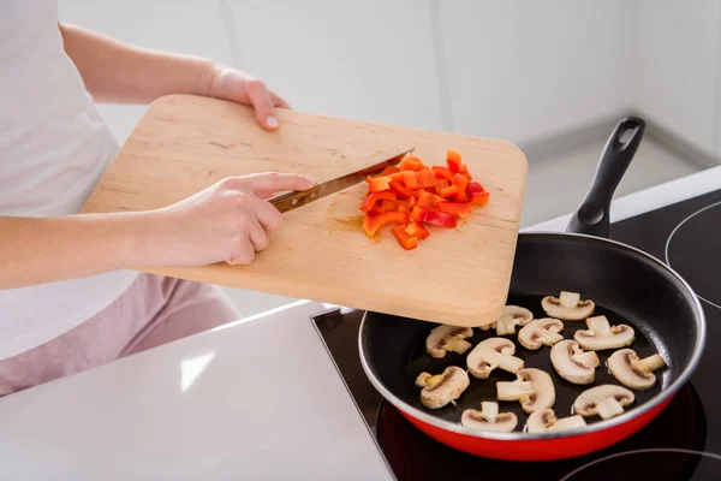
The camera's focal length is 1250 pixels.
Question: Guess how far the frying pan is from the lens.
[A] 1059 millimeters [B] 533 millimeters
Answer: A

Question: From where the camera is, is the kitchen knife the more distant one compared to the mushroom slice located at [635, 368]?
[A] No [B] Yes
Answer: B

Question: the depth at the red pepper piece located at [382, 221]?
[A] 1042 millimeters [B] 716 millimeters
Answer: A

Question: Say how far the red pepper piece located at [382, 221] is from the wooden cutting board located at [329, 221].
[A] 48 millimeters [B] 92 millimeters
Answer: A

Question: Could you tell me how far apart pixel [343, 330] and the sliced mushroom located at [603, 401] really are?
[A] 243 millimeters [B] 517 millimeters
Answer: A

Question: How much further away from here is the wooden cutting board located at [329, 221] than the sliced mushroom located at [603, 401]?
[A] 40 millimeters [B] 146 millimeters [C] 77 millimeters [D] 280 millimeters
Answer: B

